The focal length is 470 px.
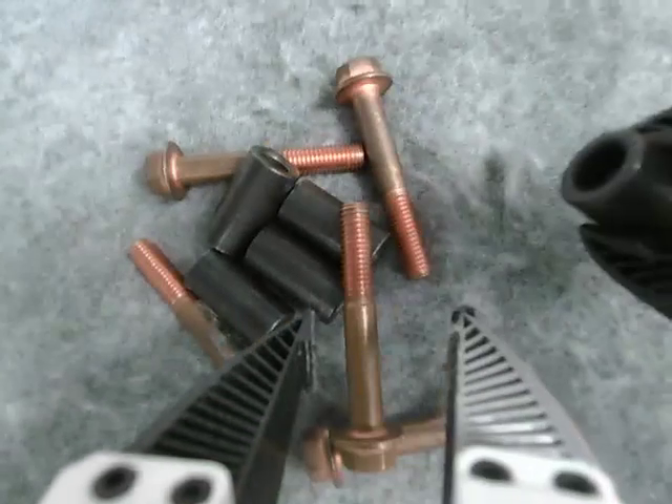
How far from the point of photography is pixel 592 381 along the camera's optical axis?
0.142 metres

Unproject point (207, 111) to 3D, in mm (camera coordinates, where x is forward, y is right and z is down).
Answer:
(174, -47, -51)

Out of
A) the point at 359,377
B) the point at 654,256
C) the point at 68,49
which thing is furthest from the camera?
the point at 68,49

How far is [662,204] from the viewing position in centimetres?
9.4

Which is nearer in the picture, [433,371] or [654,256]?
[654,256]

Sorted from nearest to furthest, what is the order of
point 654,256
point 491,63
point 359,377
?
1. point 654,256
2. point 359,377
3. point 491,63

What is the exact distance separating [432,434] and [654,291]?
0.250 feet

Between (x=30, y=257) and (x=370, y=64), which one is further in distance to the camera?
(x=30, y=257)

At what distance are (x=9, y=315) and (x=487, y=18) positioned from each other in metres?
0.200

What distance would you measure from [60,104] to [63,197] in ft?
0.124

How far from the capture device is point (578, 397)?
14.2 cm

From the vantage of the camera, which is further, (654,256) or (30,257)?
(30,257)

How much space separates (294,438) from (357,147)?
0.098 m

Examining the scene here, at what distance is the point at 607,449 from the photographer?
139 mm

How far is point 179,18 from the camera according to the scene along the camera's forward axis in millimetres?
181

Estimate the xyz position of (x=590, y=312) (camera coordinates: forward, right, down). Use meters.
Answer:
(0.145, 0.078, 0.018)

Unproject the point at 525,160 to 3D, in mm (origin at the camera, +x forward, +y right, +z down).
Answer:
(154, 61, -30)

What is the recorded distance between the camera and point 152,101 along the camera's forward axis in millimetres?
178

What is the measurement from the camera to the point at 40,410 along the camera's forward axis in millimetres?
167

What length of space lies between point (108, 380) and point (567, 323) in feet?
0.500

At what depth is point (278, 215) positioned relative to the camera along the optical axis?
0.498 ft

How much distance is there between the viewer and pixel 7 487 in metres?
0.164

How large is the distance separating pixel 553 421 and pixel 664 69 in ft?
0.444
